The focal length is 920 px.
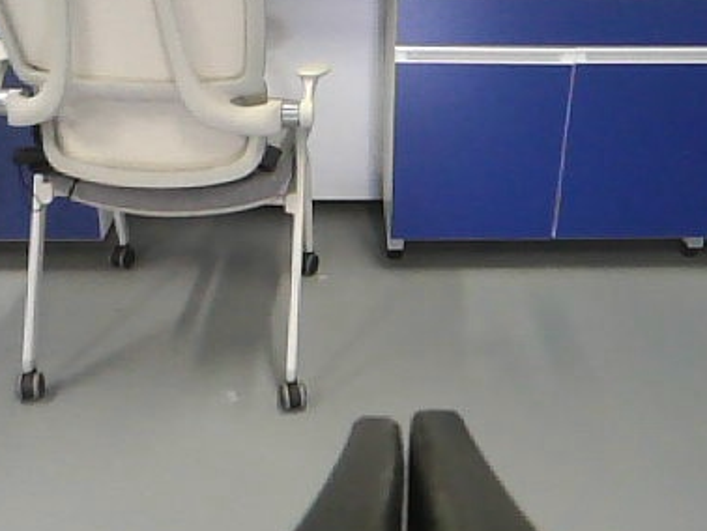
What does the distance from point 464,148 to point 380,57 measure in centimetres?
35.8

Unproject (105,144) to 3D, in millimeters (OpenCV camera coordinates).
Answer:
(-409, -201, 1553)

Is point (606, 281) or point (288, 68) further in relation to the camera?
point (288, 68)

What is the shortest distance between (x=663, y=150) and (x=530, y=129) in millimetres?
310

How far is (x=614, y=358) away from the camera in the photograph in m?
1.847

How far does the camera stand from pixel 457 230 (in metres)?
2.150

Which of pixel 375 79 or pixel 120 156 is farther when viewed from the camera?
pixel 375 79

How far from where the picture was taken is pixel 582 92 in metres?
1.980

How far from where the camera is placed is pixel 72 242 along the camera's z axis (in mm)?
2276

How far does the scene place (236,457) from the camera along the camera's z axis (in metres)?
1.591

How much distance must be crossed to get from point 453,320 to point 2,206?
1011 millimetres

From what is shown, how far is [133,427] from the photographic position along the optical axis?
166.5cm

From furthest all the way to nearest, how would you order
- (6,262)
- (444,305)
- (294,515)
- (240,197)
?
1. (6,262)
2. (444,305)
3. (240,197)
4. (294,515)

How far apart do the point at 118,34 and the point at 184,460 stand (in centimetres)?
70.3

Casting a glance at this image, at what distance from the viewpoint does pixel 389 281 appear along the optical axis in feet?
6.966

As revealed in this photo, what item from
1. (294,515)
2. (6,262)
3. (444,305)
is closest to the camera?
(294,515)

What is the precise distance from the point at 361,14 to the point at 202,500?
121.8 cm

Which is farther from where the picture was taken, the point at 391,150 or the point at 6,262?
the point at 6,262

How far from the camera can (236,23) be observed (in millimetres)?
1408

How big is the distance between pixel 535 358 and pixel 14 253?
49.03 inches

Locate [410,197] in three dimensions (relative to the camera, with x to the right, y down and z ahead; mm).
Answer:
(132, -157, 2103)

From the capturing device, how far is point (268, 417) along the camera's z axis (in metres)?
1.685

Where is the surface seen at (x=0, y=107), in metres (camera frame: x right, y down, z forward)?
(-0.571, -0.258, 1.536)
